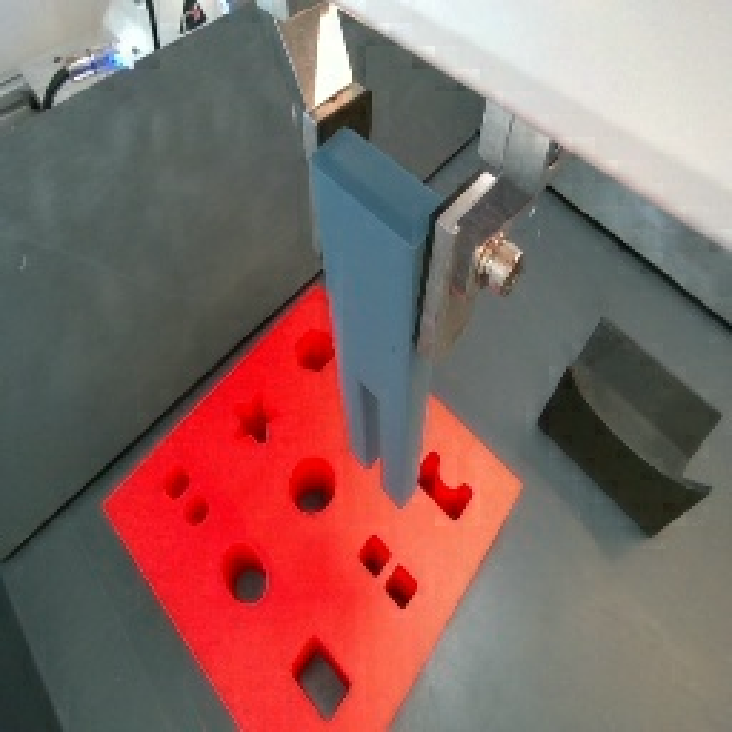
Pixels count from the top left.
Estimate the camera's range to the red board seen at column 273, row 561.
32 cm
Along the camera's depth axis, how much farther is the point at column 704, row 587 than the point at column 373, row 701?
8 cm
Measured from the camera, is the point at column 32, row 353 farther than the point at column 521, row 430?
no
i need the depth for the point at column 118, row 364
39 cm
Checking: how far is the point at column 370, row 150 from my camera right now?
13 cm
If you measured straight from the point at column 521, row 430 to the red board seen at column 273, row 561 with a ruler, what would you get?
25 cm
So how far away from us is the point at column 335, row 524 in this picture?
33 cm
